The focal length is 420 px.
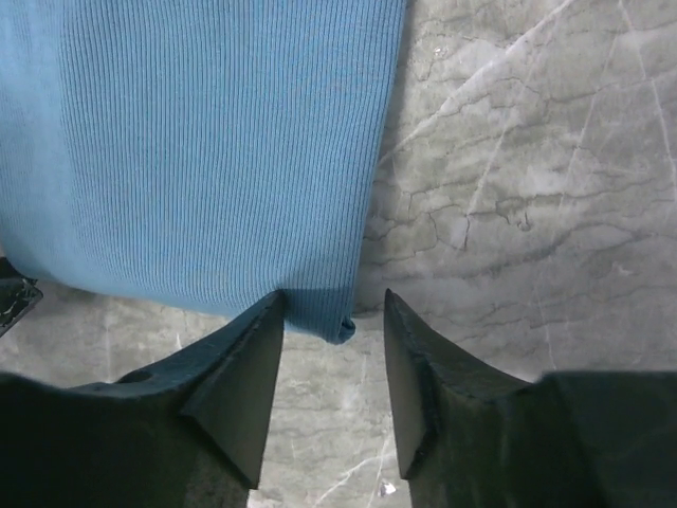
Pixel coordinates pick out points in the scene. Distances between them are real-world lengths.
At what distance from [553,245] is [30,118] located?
0.642 feet

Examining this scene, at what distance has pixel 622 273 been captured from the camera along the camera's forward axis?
5.11 inches

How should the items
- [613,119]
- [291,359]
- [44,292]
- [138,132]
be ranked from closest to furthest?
1. [613,119]
2. [138,132]
3. [291,359]
4. [44,292]

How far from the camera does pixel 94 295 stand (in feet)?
0.696

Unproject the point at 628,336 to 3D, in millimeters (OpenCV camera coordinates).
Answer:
(93, 28, 135)

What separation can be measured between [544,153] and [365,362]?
0.102 m

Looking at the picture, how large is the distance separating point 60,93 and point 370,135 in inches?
4.40

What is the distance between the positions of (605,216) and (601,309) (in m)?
0.031

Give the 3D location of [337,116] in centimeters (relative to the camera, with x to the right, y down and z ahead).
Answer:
(-0.3, -4.3, 13.2)

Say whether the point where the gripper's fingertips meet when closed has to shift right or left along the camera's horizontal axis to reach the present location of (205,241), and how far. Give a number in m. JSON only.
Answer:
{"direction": "left", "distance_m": 0.047}

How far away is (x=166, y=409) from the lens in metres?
0.056

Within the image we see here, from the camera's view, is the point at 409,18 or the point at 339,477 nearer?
the point at 409,18

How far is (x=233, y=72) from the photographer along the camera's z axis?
0.446ft

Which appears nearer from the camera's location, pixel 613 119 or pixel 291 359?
pixel 613 119

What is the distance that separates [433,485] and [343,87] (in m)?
0.110

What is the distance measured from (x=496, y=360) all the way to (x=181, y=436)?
12.2 cm

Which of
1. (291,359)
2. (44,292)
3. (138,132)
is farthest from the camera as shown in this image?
(44,292)

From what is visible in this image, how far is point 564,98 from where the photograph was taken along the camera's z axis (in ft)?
0.394

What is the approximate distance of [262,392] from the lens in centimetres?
11.3

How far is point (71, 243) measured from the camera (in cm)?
17.0

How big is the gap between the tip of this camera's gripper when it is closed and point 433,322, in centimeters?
3.9

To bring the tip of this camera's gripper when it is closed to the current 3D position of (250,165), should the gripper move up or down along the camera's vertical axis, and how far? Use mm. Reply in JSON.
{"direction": "up", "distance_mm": 48}

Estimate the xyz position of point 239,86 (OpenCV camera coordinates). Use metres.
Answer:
(-0.035, -0.055, 0.137)

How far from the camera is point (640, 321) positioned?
0.434ft

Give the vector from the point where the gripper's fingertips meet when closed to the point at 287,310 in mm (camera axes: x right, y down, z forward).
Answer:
(-17, 3, 5)

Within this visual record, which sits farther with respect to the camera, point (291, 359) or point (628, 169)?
point (291, 359)

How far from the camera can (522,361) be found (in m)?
0.150
